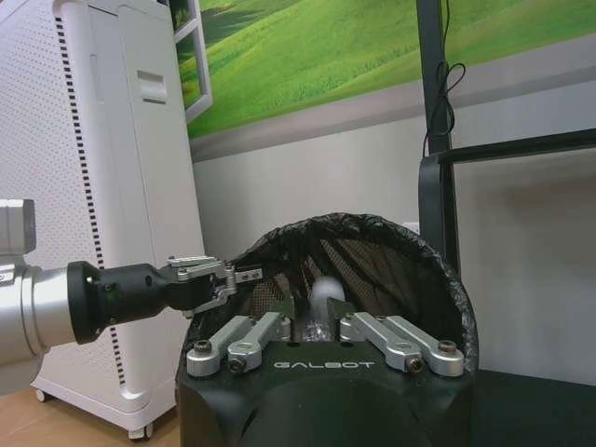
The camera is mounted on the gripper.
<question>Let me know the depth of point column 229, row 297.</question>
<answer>34.8 cm</answer>
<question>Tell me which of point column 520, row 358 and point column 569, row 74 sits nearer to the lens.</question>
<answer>Point column 569, row 74</answer>
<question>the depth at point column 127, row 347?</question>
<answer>81.4 cm</answer>
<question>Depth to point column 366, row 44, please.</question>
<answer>92.2 cm</answer>
